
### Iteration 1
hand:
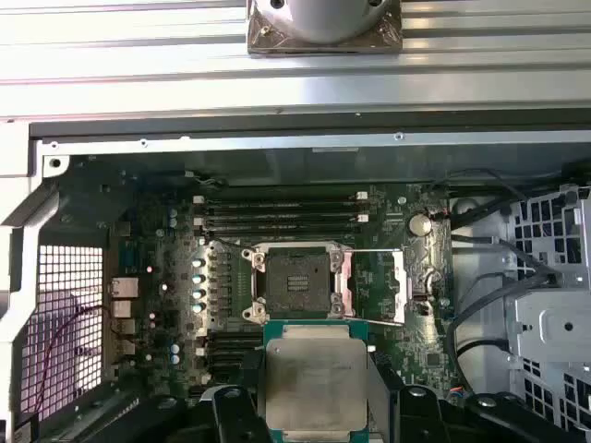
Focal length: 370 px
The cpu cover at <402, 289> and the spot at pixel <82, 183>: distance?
Roughly 24.2 cm.
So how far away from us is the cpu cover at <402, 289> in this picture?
Somewhere near 28.9 cm.
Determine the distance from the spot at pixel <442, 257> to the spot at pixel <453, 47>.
Somewhere around 21.8 cm.
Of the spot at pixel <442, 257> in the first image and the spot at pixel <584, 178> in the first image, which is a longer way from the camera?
I think the spot at pixel <442, 257> in the first image.
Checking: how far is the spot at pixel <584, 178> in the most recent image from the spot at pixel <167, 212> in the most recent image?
Straight line: 34.4 cm.

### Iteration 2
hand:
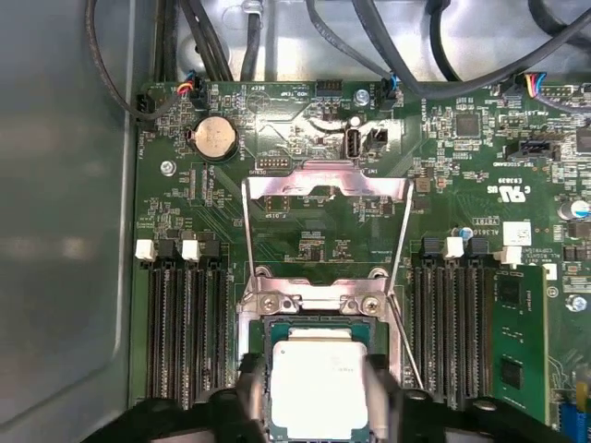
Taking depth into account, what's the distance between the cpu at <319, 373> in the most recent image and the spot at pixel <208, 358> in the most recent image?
They're about 5.2 cm apart.

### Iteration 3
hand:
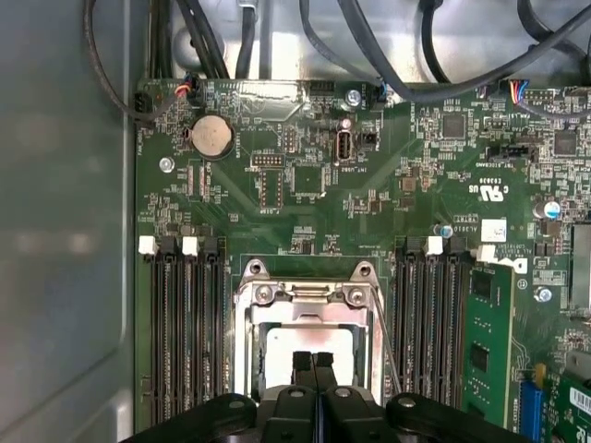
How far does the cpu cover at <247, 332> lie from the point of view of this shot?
Looks like 18.6 cm.
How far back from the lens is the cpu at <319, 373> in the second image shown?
It's roughly 16.2 cm from the lens.
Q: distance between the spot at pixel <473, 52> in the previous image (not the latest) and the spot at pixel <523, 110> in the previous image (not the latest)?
That's roughly 4.3 cm.
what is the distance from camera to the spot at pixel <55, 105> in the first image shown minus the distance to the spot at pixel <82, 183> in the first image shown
About 13.7 cm.
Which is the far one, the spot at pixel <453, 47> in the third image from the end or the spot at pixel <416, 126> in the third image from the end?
The spot at pixel <453, 47> in the third image from the end, by depth.
